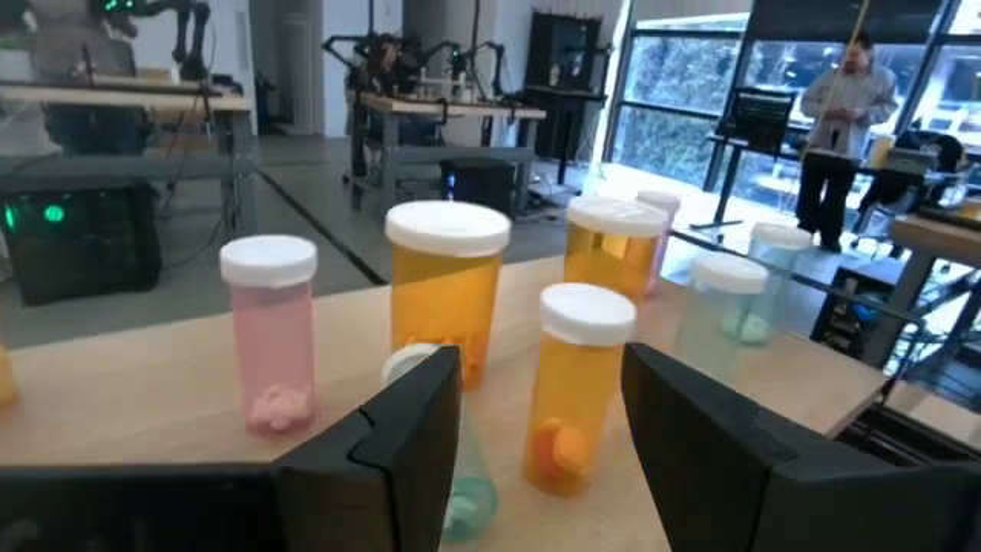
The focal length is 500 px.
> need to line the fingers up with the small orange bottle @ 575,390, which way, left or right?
right
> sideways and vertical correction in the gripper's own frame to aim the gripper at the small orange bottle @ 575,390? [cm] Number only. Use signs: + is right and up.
1.3, -2.2
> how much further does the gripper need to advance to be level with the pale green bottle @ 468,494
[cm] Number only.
2.2
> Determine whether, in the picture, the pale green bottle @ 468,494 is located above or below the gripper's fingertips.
below
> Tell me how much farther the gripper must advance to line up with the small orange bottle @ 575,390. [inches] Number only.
1.0
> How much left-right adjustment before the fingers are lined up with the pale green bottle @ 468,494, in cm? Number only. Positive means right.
-1.8
